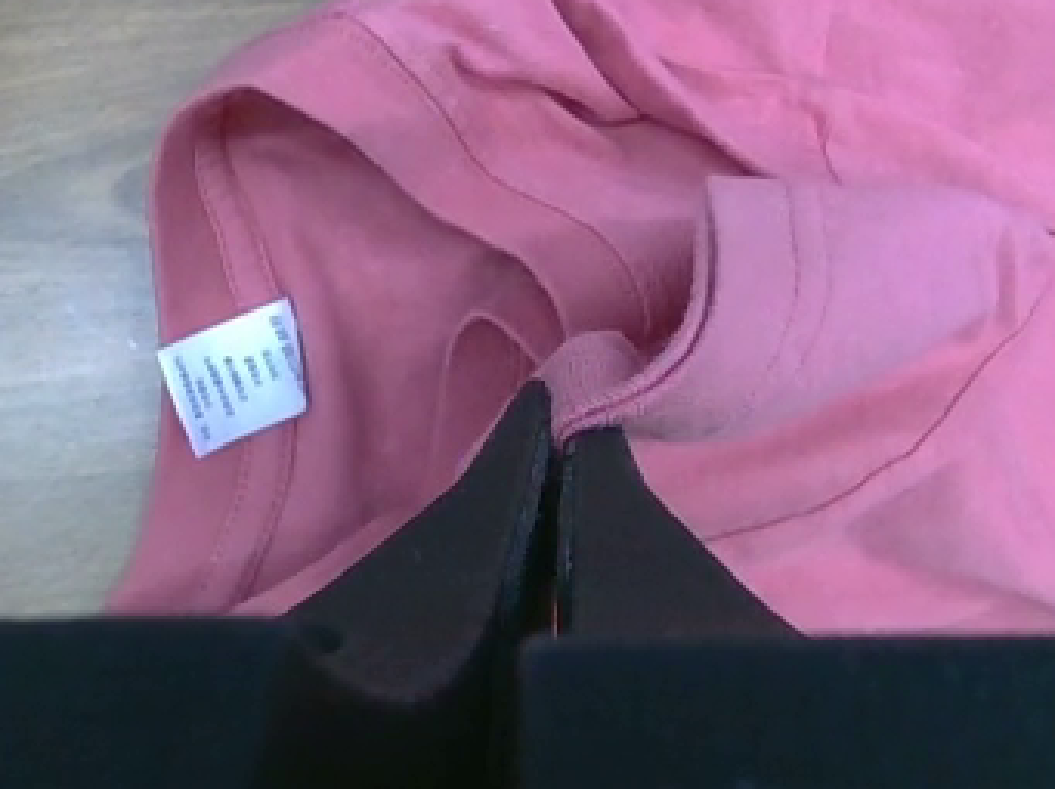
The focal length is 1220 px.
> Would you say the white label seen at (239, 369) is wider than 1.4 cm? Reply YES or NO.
YES.
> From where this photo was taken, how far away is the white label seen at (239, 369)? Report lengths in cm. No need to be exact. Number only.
27
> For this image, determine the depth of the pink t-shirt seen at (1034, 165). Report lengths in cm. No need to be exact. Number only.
32
